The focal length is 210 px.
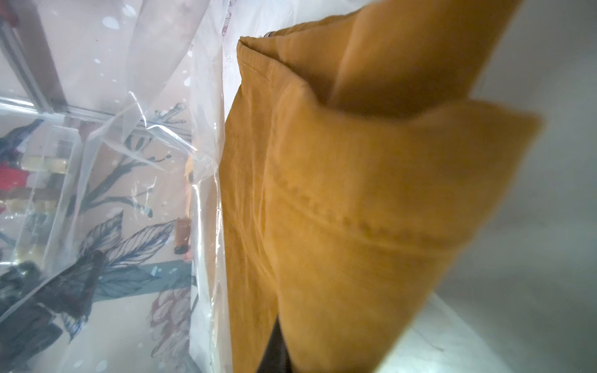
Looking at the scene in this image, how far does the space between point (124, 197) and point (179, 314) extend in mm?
406

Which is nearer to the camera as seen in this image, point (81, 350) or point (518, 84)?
point (518, 84)

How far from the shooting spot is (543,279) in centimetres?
7.7

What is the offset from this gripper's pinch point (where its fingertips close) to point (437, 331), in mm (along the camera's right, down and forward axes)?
(68, 17, 8)

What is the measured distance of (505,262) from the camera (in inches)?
3.35

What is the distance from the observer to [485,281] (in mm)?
90

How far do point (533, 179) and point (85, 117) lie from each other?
1.02 meters

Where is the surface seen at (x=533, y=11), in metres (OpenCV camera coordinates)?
(0.089, -0.061, 0.080)

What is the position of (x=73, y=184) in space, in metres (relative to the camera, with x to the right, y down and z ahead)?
(-0.666, 0.001, 0.617)

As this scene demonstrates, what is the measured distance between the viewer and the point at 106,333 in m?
0.59

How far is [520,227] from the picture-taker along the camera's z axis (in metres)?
0.08

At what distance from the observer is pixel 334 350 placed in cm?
6.6

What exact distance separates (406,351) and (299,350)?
0.281 ft

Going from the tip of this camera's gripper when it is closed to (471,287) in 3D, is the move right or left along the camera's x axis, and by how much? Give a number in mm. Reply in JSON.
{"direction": "right", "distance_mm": 76}

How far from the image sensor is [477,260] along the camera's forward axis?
0.09 meters

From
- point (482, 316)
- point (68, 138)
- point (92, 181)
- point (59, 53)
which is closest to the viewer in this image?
point (482, 316)

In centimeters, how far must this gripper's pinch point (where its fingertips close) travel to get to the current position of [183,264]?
78.9

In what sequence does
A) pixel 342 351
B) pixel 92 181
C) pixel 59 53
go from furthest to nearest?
pixel 92 181, pixel 59 53, pixel 342 351

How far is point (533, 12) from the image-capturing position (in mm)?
80

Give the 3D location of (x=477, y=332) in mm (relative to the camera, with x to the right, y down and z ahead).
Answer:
(77, 60, 91)

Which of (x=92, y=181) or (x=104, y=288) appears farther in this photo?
(x=92, y=181)

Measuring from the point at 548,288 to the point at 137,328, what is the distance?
87.2cm

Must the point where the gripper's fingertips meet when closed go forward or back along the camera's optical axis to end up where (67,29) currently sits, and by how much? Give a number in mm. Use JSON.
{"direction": "forward", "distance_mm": 410}

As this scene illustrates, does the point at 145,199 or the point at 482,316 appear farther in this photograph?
the point at 145,199

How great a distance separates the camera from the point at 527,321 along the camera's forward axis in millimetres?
79

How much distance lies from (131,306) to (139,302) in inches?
0.79

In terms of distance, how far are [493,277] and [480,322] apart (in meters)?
0.02
